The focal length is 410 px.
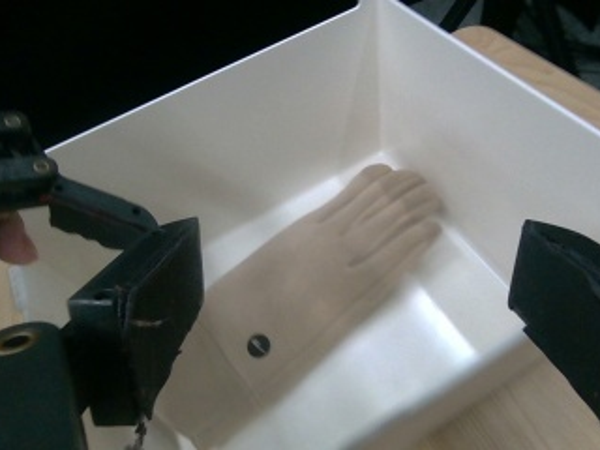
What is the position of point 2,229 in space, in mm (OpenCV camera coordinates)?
(-106, 2, 149)

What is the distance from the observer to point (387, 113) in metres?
0.322

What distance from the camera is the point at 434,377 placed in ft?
0.834

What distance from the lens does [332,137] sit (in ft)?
1.083

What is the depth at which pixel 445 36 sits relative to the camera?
21.8 cm

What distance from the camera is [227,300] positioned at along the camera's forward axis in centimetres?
28.4

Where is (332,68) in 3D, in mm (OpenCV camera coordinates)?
(23, -110, 285)

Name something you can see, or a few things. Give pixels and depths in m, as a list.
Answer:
- box (499,141): 0.217 m

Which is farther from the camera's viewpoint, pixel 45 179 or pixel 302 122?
pixel 302 122

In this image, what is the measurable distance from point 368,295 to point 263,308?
0.072 metres

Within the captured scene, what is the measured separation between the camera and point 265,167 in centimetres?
31.8

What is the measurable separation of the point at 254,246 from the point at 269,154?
77 mm

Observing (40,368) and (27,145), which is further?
(27,145)

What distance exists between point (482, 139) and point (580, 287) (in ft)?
0.589

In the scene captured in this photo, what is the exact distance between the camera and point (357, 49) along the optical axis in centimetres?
28.3

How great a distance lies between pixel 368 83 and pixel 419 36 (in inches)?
2.75

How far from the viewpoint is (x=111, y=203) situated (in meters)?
0.149
